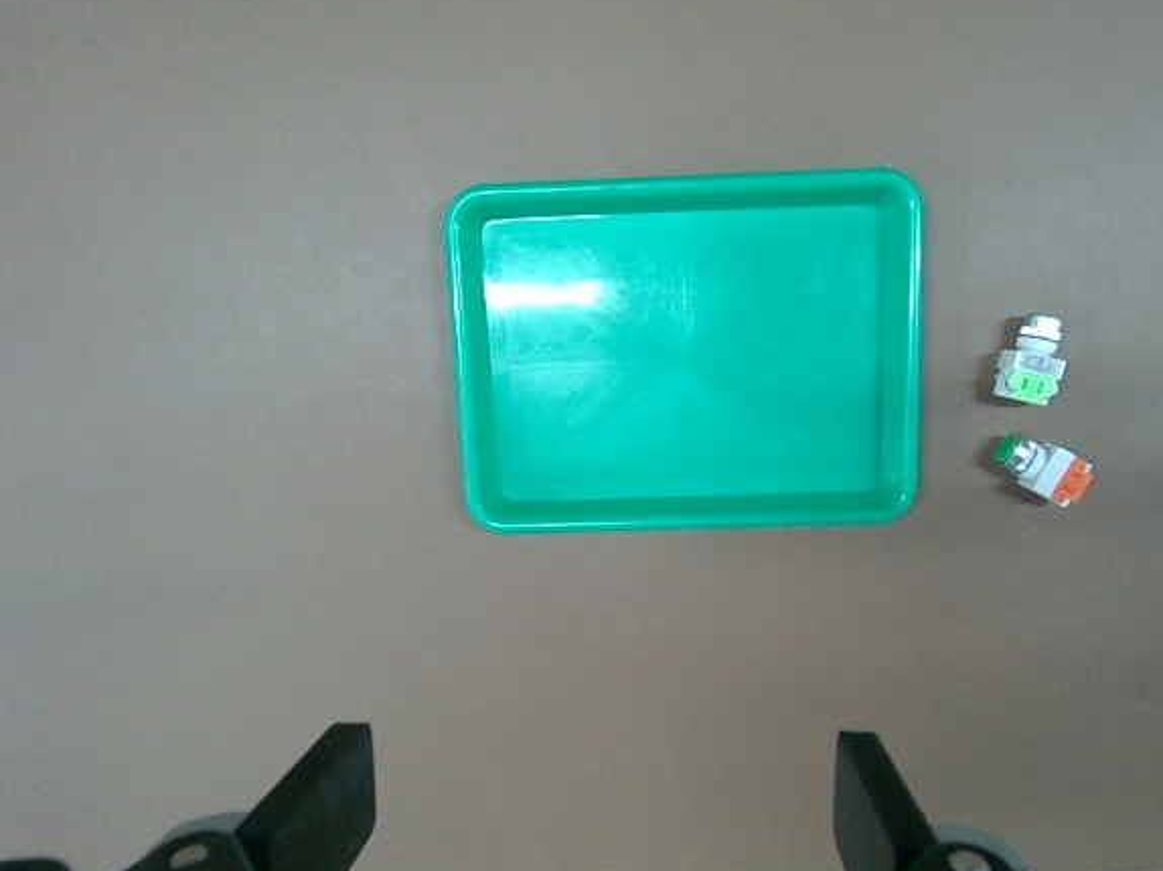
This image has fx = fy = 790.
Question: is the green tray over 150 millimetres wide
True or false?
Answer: True

